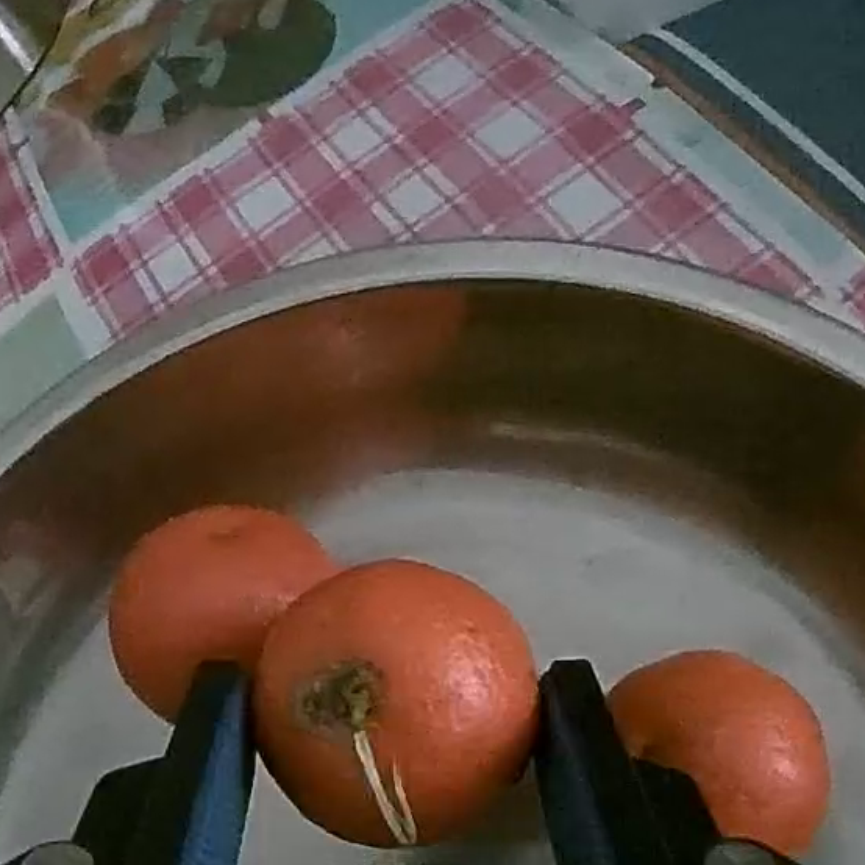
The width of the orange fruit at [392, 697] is 1.3 inches.
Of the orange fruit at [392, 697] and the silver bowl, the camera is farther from the silver bowl.
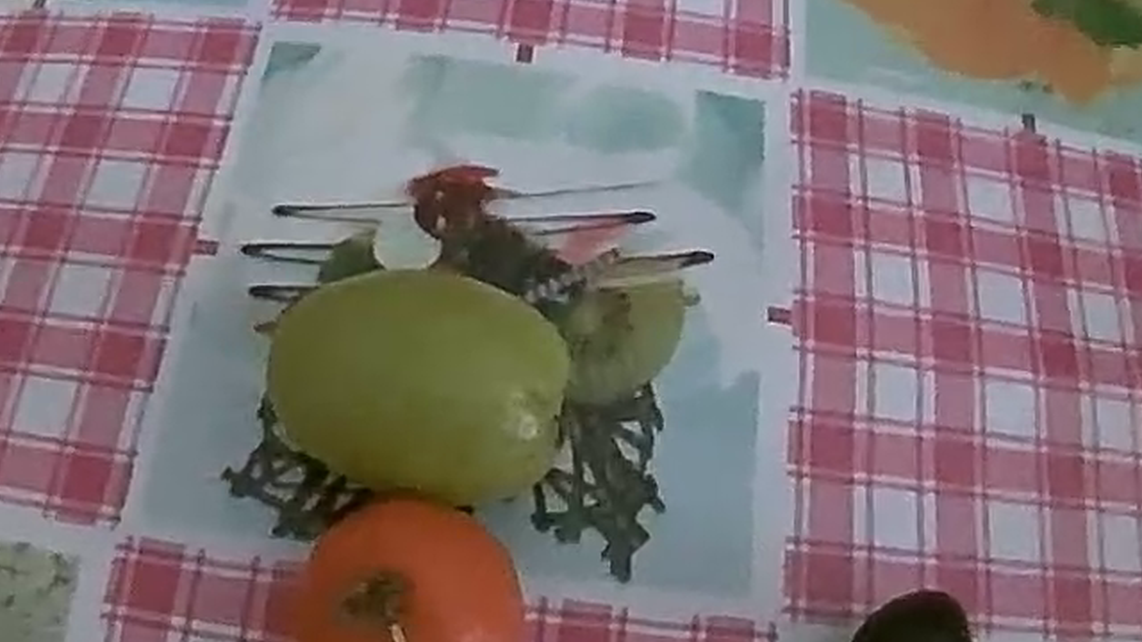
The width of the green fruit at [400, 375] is 1.9 inches.
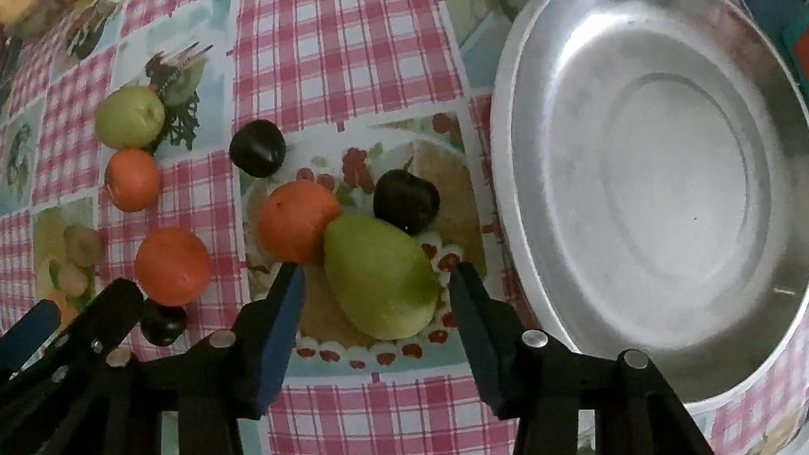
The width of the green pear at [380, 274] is 1.4 inches.
